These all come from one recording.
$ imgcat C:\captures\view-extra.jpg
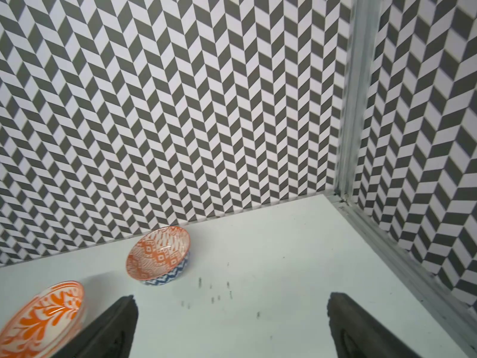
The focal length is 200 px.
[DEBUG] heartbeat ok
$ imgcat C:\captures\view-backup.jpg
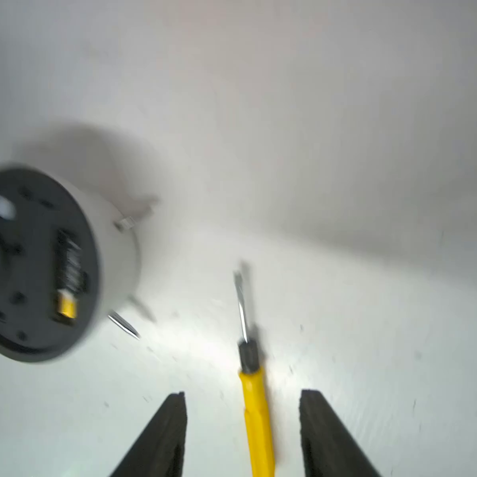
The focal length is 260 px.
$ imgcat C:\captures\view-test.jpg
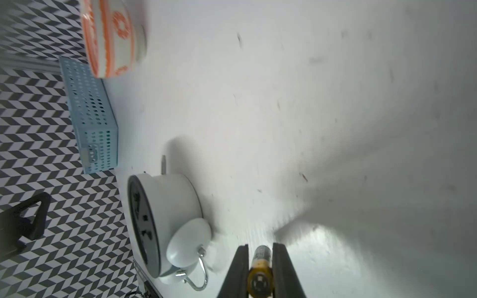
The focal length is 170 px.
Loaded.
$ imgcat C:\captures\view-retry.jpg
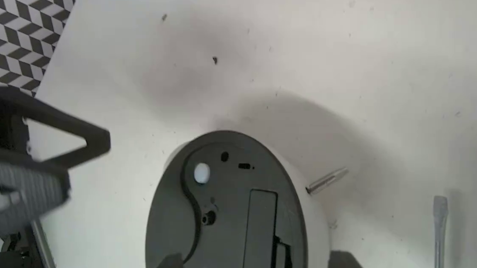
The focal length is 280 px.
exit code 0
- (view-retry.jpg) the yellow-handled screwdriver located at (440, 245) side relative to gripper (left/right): Right
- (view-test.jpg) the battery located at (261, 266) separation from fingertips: 2.2 centimetres
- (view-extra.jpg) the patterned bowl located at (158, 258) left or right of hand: Left
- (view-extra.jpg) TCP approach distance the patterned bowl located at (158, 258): 24.0 centimetres
